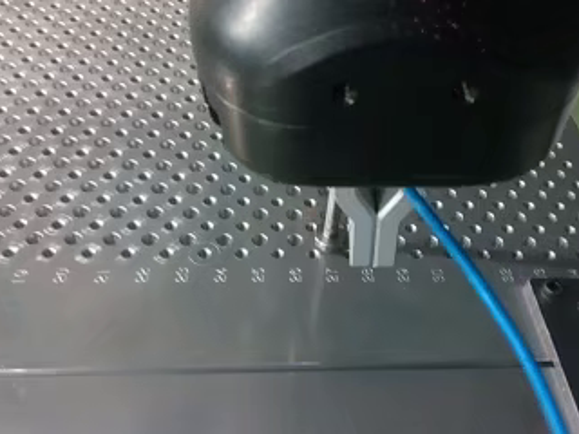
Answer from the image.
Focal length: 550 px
please estimate depth for point column 301, row 357
Options: 61.8 centimeters | 26.4 centimeters | 40.4 centimeters
26.4 centimeters
Is point column 73, row 82 in excess of 32 centimeters from the lens?
Options: Yes | No
Yes
quick q: point column 114, row 228 under 60 centimeters from the cam?
Options: No | Yes
Yes
At what distance from the camera does point column 525, row 302 appear?
Options: 241.9 centimeters | 29.0 centimeters | 58.9 centimeters | 119.3 centimeters
29.0 centimeters
distance camera point column 147, row 299
Options: 14.3 centimeters | 28.3 centimeters
28.3 centimeters
I'd like the distance from the camera to point column 69, row 111.
Options: 23.4 centimeters | 102.1 centimeters | 62.5 centimeters | 38.2 centimeters
38.2 centimeters
